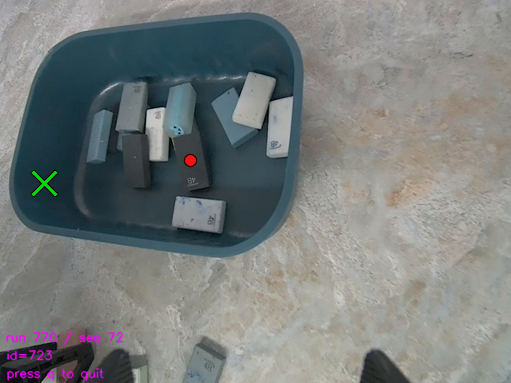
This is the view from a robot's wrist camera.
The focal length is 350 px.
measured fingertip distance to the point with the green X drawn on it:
29.0 centimeters.
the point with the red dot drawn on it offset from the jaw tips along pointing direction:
20.1 centimeters.
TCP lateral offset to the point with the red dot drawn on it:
Left 5.1 centimeters.
